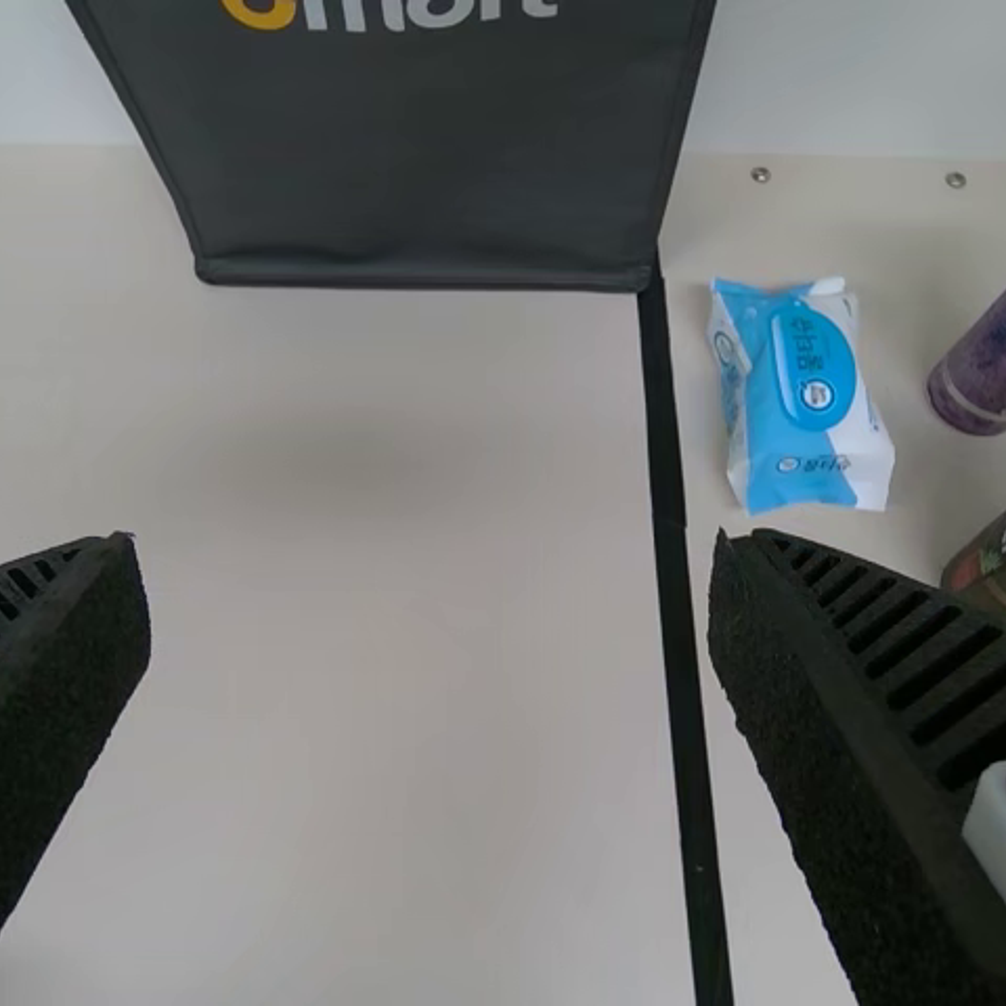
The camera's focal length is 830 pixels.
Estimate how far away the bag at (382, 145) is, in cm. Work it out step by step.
Physical span ≈ 28.8 cm
Endpoints: (147, 145), (678, 145)
Span in pixels = 678 − 147 = 531 px
Distance from the camera = focal length × physical span / span in pixels = 830 × 28.8 / 531 = 45.0 cm
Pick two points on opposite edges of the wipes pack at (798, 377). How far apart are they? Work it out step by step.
Physical span ≈ 12.6 cm
Endpoints: (787, 291), (816, 502)
Span in pixels = √((816 − 787)² + (502 − 291)²) = 213 px
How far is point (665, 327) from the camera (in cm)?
53.0
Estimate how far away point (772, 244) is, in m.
0.56
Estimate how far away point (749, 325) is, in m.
0.47
